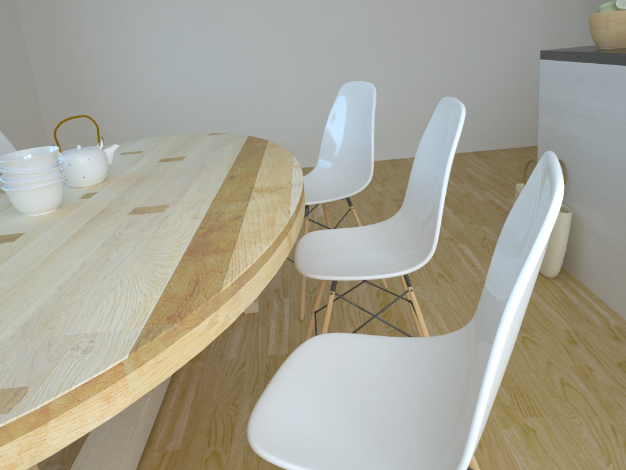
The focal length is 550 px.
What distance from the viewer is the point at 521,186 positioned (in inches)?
107

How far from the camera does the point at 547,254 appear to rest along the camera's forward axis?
7.73ft

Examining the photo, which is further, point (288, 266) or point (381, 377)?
point (288, 266)

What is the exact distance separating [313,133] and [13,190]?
3.64 metres

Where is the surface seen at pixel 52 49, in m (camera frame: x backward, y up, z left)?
(-4.52, 1.56, 2.19)

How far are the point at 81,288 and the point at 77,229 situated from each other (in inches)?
14.6

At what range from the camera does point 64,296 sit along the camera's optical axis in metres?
0.91

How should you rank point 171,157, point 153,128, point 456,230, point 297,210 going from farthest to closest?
point 153,128
point 456,230
point 171,157
point 297,210

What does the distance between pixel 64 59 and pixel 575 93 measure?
4048mm

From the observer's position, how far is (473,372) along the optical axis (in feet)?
3.31

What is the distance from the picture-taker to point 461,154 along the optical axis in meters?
4.85

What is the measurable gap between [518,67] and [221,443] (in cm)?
418

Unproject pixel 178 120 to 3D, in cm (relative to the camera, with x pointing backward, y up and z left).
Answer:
(-475, 100, 118)

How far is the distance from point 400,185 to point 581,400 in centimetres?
255

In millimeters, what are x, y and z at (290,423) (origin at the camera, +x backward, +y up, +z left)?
(-969, -324, 39)

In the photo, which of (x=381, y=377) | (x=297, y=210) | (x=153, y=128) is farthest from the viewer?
(x=153, y=128)

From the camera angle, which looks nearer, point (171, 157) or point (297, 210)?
point (297, 210)

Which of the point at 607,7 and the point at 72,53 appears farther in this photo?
the point at 72,53

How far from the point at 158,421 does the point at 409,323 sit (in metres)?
0.99

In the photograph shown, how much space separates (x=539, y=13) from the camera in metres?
4.51

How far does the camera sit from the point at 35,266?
1054mm

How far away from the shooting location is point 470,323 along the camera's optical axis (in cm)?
111

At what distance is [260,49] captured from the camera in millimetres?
4558
